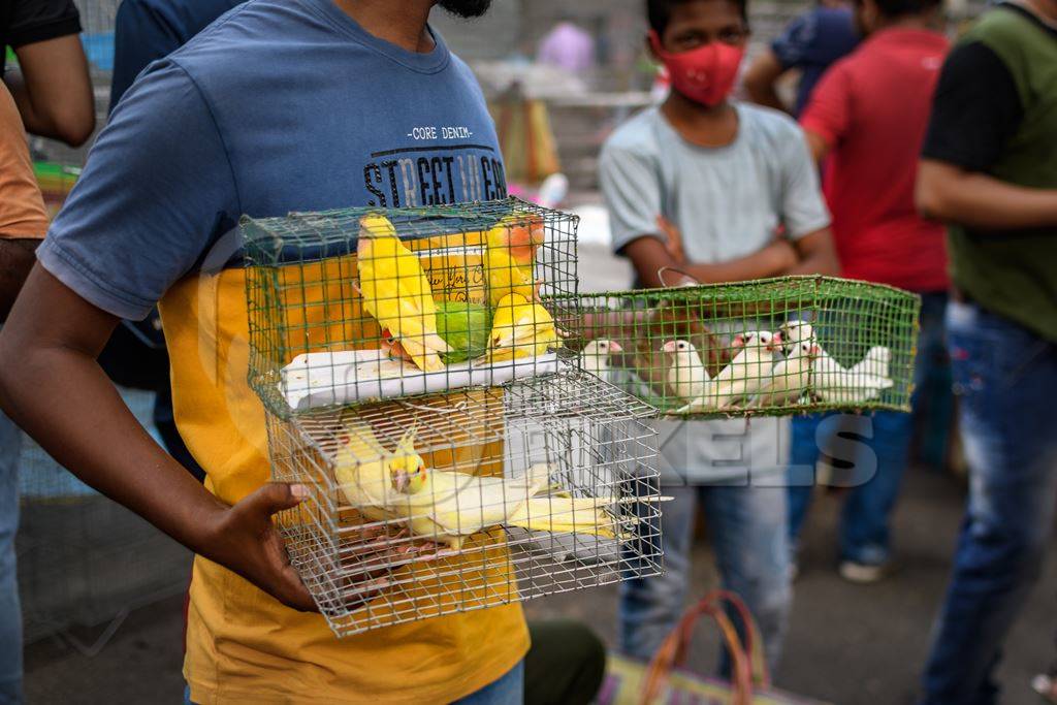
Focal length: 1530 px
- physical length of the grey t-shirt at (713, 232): 0.59 m.
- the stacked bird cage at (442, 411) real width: 0.36 m.
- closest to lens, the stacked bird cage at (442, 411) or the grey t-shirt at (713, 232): The stacked bird cage.
